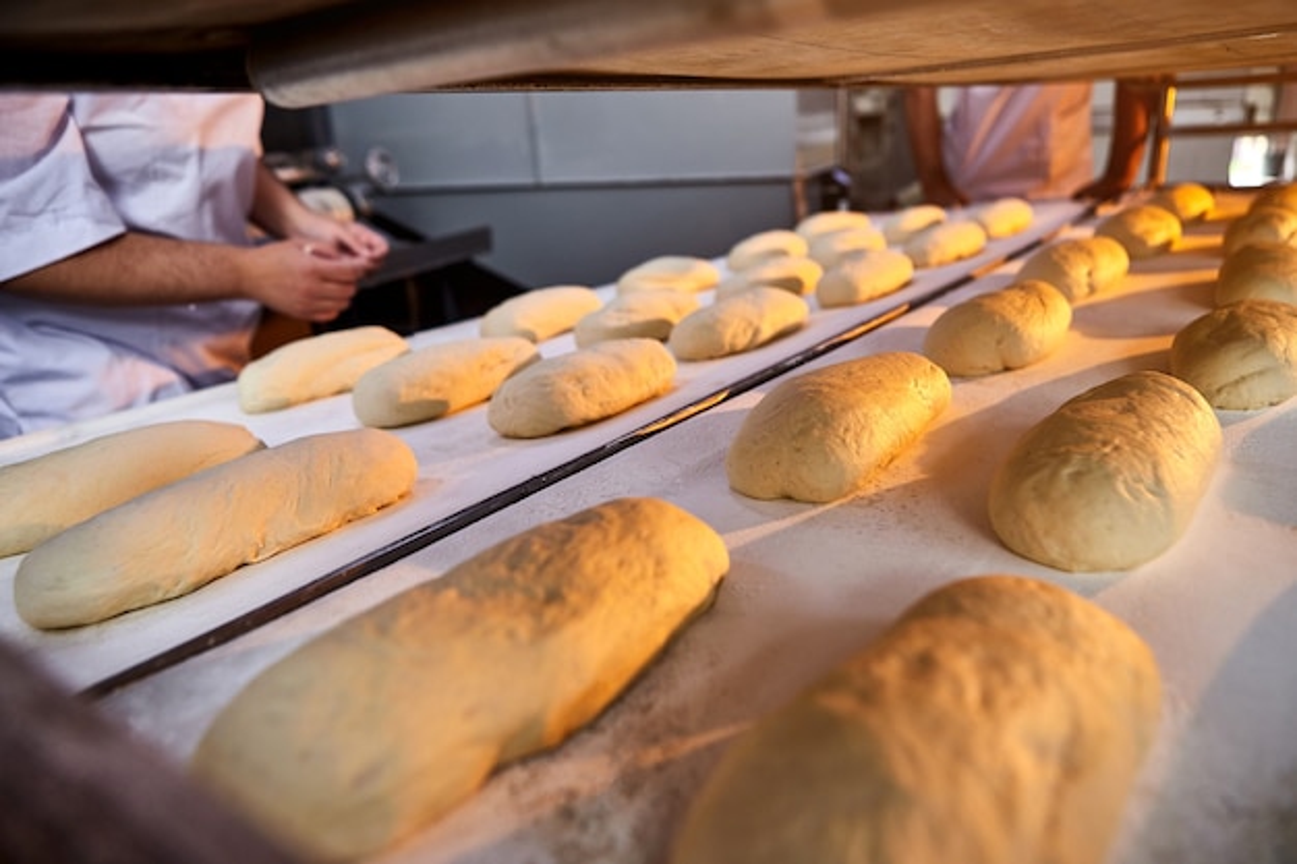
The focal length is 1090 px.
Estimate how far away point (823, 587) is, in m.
0.706
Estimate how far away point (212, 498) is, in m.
0.783
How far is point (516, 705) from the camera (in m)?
0.582
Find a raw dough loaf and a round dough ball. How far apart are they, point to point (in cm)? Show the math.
Raw dough loaf: at (210, 525), depth: about 76.8 cm
Round dough ball: at (999, 330), depth: about 100.2 cm
Gap in the image plane: about 65.3 cm
Depth gap = 100.2 - 76.8 = 23.4 cm
Total distance = sqrt(gap in the image plane^2 + depth gap^2) = sqrt(65.3^2 + 23.4^2) = 69.4 cm
